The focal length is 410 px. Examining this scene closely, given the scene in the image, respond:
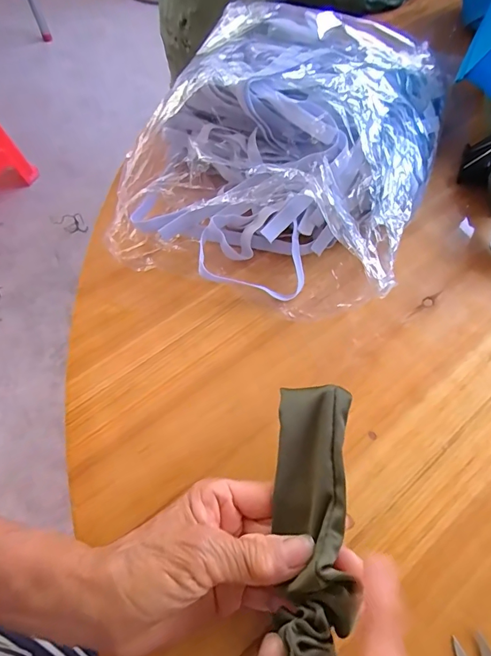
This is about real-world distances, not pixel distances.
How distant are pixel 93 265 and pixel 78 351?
3.09 inches

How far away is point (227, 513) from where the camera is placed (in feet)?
0.710

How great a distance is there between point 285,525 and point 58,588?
0.368 feet

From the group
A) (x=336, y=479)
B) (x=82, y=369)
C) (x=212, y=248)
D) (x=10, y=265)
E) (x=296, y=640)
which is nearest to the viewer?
(x=296, y=640)

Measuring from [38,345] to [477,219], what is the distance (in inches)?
43.52

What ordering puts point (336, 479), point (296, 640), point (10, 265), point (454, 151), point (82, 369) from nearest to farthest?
point (296, 640) → point (336, 479) → point (82, 369) → point (454, 151) → point (10, 265)

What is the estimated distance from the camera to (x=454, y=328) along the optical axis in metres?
0.320

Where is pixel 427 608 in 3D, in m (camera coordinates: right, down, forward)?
(0.105, 0.162, 0.235)

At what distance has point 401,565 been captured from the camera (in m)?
0.246

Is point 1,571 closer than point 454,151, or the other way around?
point 1,571

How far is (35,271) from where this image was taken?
1282 millimetres

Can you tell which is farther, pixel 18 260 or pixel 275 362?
pixel 18 260

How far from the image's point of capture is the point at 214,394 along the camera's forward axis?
0.976 ft

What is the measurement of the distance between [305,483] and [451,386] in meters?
0.154

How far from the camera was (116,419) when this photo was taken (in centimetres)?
28.9

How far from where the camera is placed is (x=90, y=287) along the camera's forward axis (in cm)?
33.9

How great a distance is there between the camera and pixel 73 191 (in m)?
1.330

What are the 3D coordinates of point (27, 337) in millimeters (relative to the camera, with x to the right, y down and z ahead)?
(-610, 25, 1164)

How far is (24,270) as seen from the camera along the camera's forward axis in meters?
1.284

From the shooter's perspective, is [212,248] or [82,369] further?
[212,248]

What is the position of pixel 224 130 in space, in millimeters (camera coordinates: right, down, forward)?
(-18, -169, 347)

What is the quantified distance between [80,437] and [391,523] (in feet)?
0.696

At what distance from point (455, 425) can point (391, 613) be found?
0.158m
